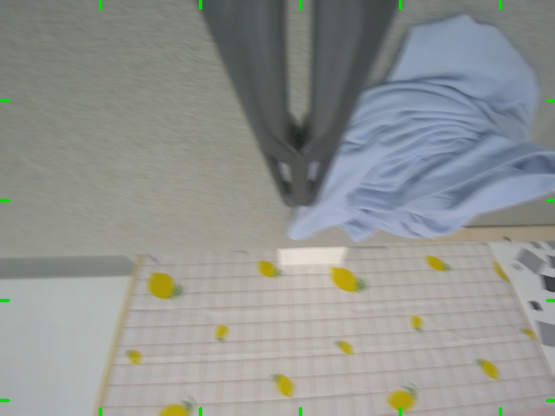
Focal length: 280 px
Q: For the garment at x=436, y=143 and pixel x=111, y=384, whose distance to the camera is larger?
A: Pixel x=111, y=384.
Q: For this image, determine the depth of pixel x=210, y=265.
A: 899 mm.
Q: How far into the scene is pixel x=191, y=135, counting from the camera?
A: 256 mm.
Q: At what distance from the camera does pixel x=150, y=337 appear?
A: 776 mm.
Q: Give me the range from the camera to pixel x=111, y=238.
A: 389 mm.
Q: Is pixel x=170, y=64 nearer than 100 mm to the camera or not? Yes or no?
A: No.
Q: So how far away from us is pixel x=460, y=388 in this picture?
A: 652 mm.
